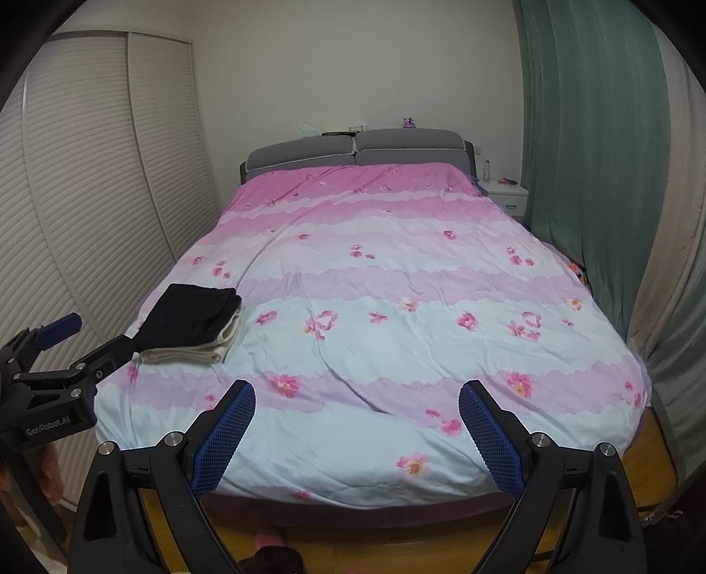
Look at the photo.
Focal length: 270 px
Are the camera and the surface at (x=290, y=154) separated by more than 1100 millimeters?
yes
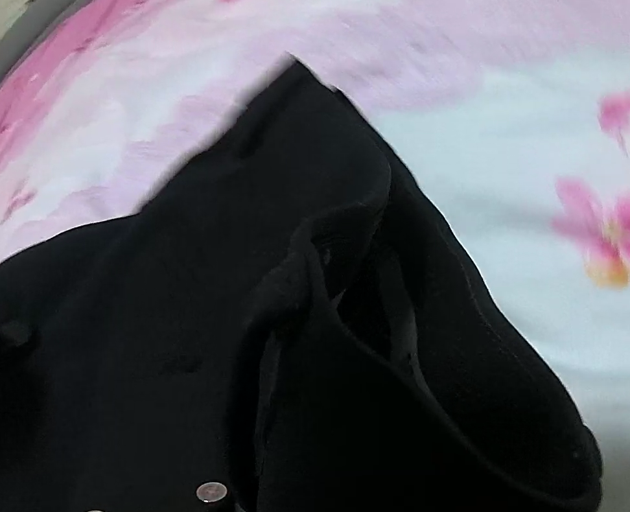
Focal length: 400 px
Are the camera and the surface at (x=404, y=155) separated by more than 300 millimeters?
no
